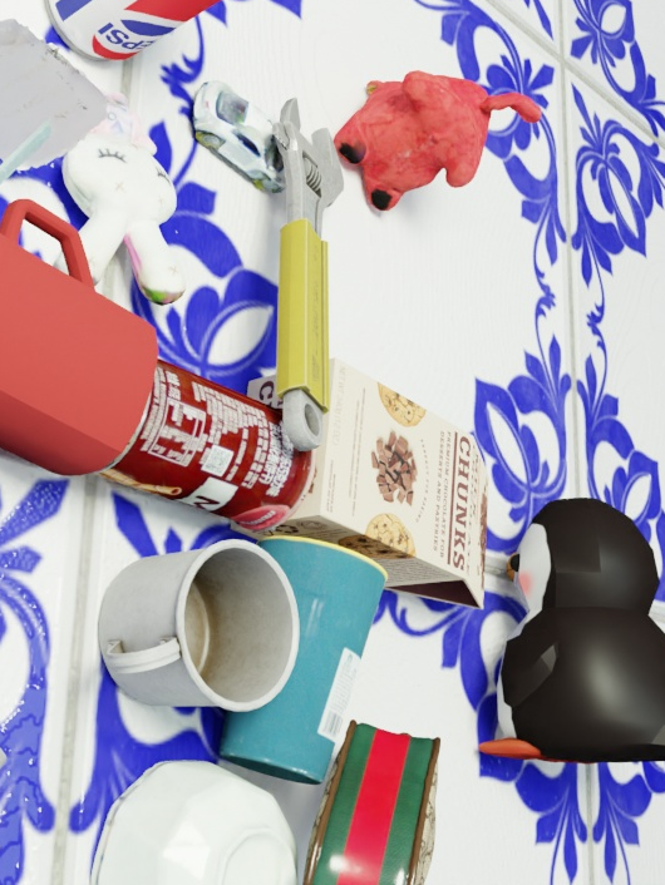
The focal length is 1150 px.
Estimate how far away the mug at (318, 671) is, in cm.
64.0
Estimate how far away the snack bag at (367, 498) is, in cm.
72.4
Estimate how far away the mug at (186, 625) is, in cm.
58.3
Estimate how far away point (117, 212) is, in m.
0.612
